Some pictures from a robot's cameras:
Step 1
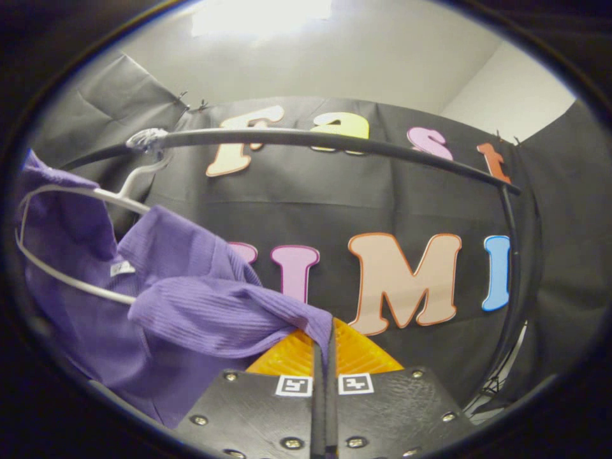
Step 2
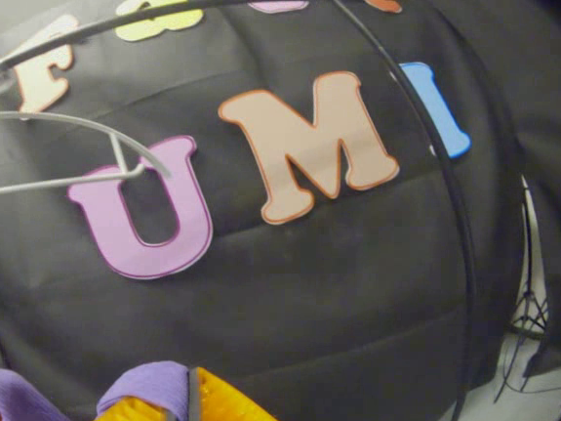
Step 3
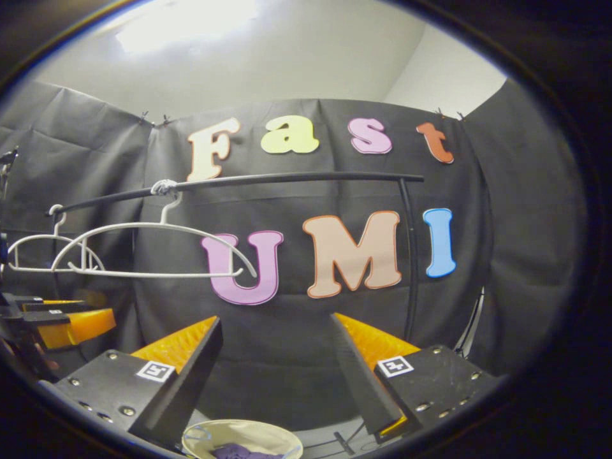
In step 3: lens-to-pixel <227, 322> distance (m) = 0.595
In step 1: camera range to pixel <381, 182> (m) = 0.532
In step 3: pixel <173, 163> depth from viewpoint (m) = 0.691
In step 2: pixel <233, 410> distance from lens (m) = 0.092
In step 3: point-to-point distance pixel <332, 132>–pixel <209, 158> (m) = 0.516
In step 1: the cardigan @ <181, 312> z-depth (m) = 0.125
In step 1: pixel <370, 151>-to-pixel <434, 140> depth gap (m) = 0.449
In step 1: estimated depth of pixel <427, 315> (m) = 0.414
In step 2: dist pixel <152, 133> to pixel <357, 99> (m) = 0.451
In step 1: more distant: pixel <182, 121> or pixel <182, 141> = pixel <182, 121>
